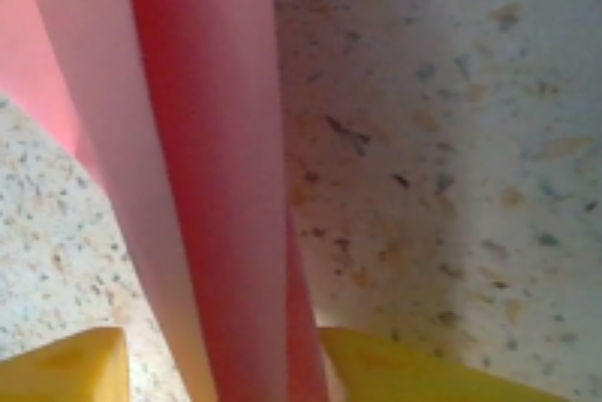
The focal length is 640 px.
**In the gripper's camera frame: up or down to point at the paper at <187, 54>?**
Up.

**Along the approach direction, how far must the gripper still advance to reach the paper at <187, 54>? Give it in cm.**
1.7 centimeters.

